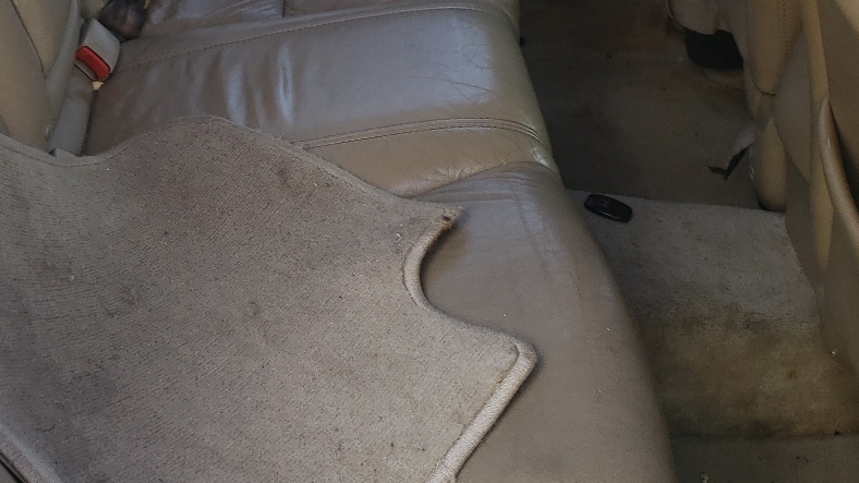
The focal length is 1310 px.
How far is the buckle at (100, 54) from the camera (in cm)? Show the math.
Opposite edges: (81, 37), (115, 67)
Actual size ≈ 4.3 cm
Size in pixels = √((115 − 81)² + (67 − 37)²) = 45 px
Depth = focal length × actual size ÷ size in pixels = 1310 × 4.3 ÷ 45 = 125.2 cm
